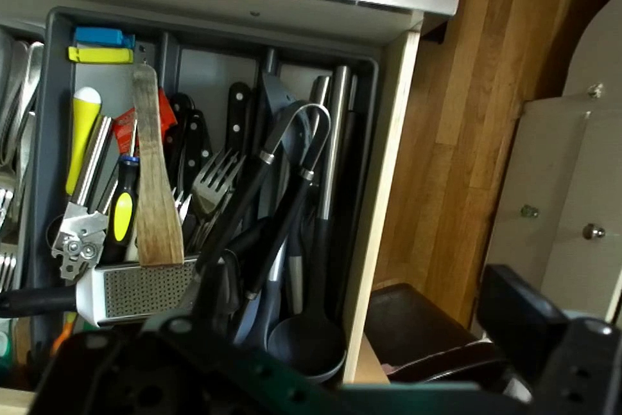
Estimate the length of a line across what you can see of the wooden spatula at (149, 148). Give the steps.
True size: about 20.6 cm
Opposite edges: (140, 64), (162, 264)
Size in pixels = sqrt((162 - 140)^2 + (264 - 64)^2) = 201 px
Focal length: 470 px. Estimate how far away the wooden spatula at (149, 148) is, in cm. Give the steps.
Distance from the camera = focal length * true size / size in pixels = 470 * 20.6 / 201 = 48.2 cm
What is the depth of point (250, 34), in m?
0.479
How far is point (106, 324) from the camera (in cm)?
50.7
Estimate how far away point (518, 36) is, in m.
1.170
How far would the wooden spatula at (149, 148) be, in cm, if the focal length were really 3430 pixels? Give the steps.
Distance from the camera = focal length * true size / size in pixels = 3430 * 20.6 / 201 = 351.5 cm
